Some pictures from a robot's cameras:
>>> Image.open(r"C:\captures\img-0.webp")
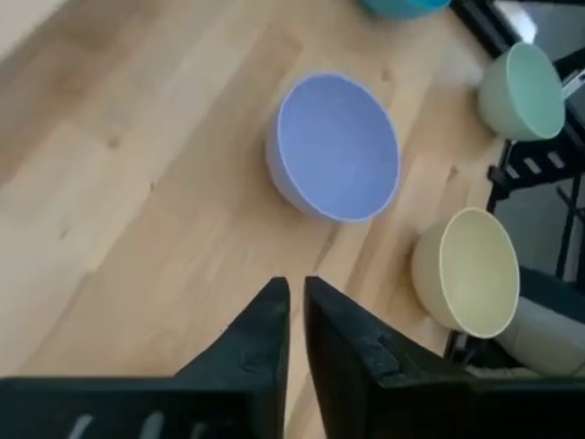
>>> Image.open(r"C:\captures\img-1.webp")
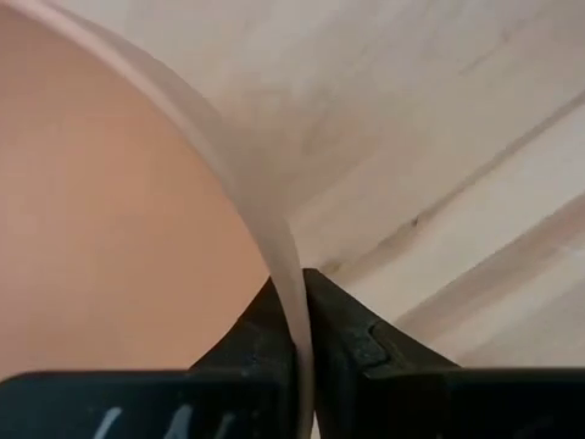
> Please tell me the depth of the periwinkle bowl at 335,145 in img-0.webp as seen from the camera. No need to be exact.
0.45 metres.
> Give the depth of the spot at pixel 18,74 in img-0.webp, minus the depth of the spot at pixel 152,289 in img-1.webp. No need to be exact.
0.17 metres.
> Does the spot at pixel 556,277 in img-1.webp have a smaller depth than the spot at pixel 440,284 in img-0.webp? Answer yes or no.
Yes.
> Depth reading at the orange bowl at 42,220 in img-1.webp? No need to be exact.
0.13 metres.
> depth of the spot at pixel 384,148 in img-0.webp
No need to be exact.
0.44 metres.
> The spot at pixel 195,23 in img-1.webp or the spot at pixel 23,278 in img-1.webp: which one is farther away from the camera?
The spot at pixel 195,23 in img-1.webp.
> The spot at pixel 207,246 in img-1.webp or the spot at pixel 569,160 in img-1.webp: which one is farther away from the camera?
The spot at pixel 569,160 in img-1.webp.
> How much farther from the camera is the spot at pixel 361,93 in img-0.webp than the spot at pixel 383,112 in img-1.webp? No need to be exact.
0.21 metres.
